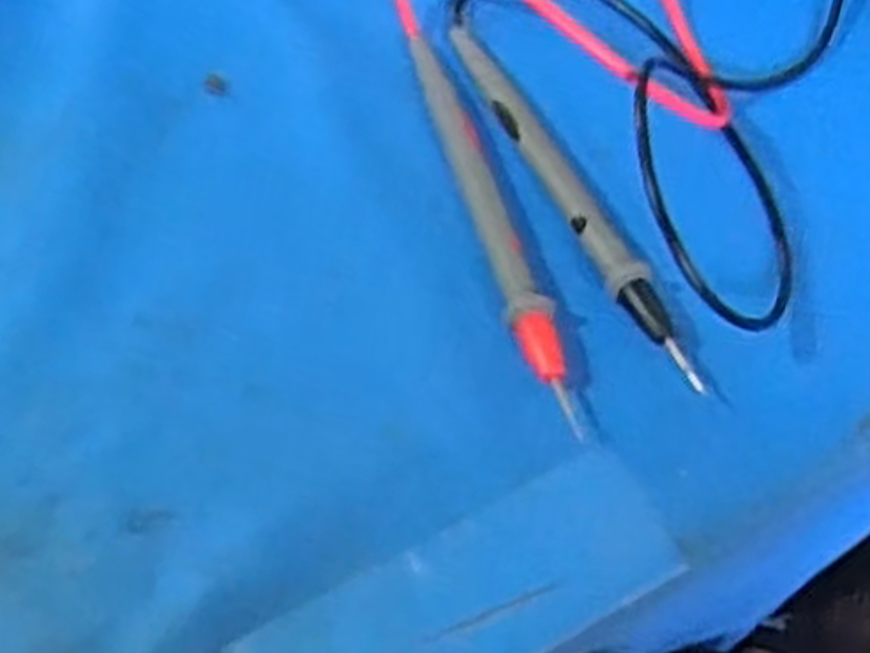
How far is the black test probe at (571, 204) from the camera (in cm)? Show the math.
Edge pixels: (449, 27), (708, 393)
Physical span ≈ 13.4 cm
Apparent span = √((708 − 449)² + (393 − 27)²) = 448 px
Focal length ≈ 1310 px
Distance = focal length × physical span / apparent span = 1310 × 13.4 / 448 = 39.2 cm
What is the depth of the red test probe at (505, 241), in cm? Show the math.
Edge pixels: (428, 43), (578, 438)
Physical span ≈ 12.4 cm
Apparent span = √((578 − 428)² + (438 − 43)²) = 423 px
Distance = focal length × physical span / apparent span = 1310 × 12.4 / 423 = 38.4 cm
